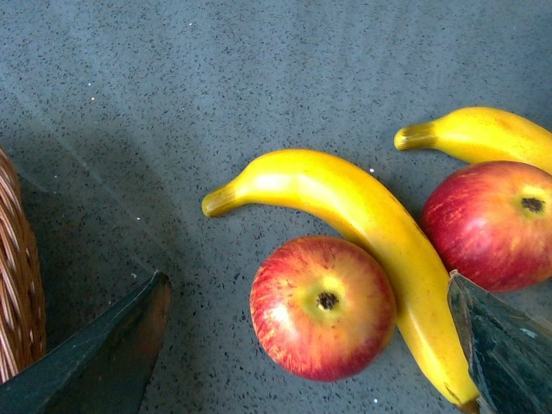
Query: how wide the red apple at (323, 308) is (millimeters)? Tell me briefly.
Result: Looks like 66 millimetres.
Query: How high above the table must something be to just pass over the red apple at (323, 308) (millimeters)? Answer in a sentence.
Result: Its top is 67 millimetres up.
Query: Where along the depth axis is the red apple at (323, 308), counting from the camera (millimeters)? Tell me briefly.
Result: 148 millimetres from the camera.
